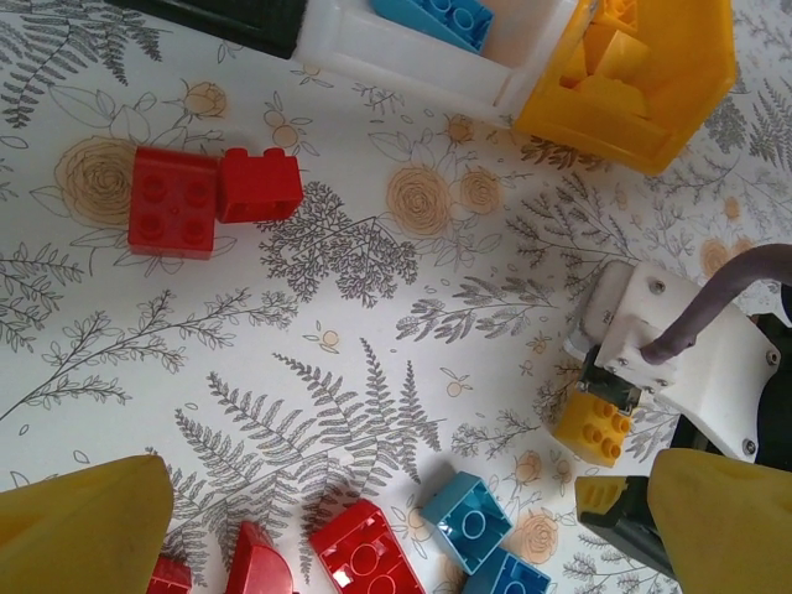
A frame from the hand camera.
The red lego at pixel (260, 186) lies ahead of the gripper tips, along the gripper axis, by 5.1in.
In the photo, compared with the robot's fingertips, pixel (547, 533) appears lower.
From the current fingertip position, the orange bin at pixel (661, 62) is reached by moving 6.6in to the right, 2.9in up and 11.0in forward.
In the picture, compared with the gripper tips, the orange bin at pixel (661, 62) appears higher.
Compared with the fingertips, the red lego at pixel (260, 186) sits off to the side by 2.4in to the left.
